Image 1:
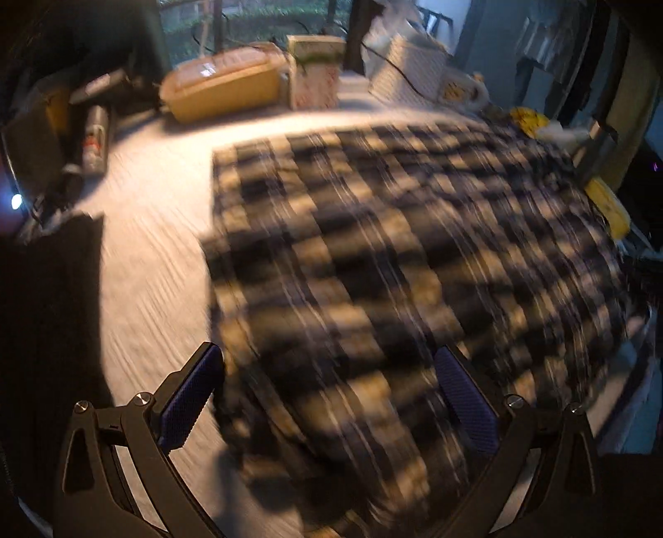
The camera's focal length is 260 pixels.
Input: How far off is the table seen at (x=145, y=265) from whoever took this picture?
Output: around 5.7 inches
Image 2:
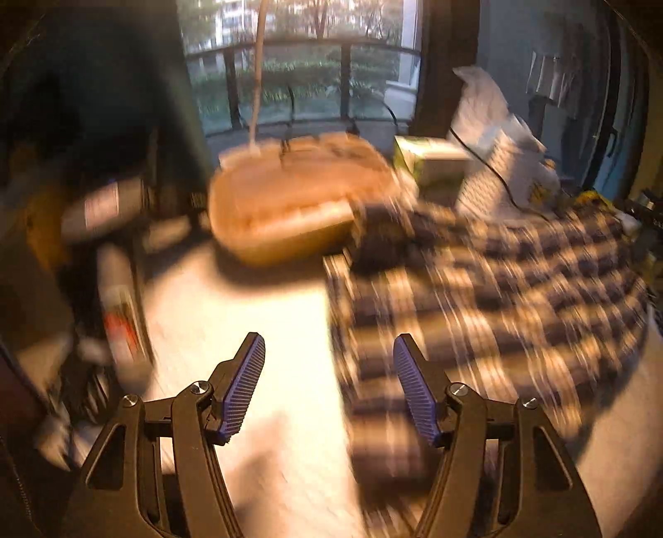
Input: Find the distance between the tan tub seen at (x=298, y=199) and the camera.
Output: around 8.5 inches
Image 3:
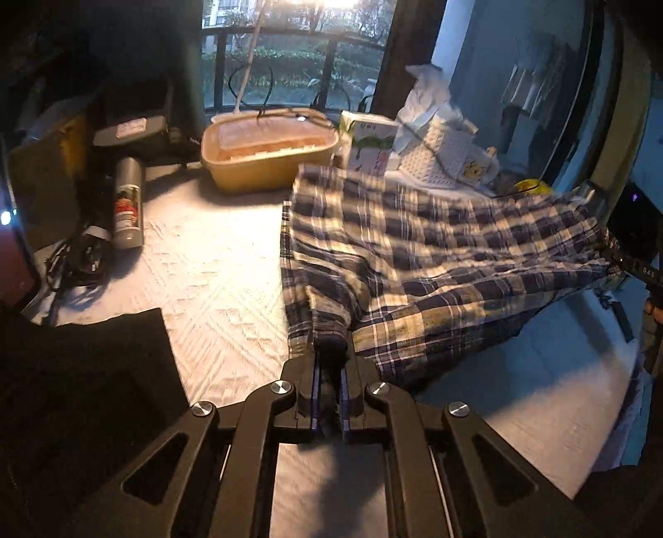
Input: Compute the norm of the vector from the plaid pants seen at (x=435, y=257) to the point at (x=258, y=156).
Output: around 8.3 inches
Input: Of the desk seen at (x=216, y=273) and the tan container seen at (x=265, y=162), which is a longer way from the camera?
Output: the tan container
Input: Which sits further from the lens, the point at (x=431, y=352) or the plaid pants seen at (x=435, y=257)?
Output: the plaid pants seen at (x=435, y=257)
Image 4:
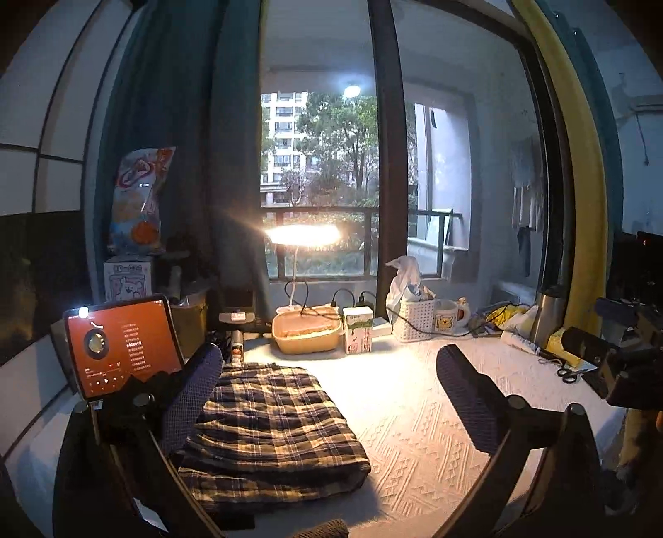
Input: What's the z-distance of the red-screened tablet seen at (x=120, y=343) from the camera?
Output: around 13.6 inches
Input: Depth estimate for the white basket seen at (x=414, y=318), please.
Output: around 24.5 inches
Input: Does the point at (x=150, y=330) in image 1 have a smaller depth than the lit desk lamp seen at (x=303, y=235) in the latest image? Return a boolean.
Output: true
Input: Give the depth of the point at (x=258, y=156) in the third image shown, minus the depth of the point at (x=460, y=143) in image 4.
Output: -71.1 inches
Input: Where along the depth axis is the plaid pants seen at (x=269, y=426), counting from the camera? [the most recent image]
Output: around 11.9 inches
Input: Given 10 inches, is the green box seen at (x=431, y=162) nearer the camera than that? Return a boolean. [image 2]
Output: true
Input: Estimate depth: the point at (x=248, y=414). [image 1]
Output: around 3.8 inches
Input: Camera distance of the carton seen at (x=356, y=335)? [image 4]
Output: around 22.8 inches
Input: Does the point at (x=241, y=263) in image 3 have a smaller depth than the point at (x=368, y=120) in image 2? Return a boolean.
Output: true
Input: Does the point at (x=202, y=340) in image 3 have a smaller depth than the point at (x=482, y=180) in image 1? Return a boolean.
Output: true
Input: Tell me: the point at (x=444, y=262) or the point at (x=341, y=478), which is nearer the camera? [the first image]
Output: the point at (x=341, y=478)
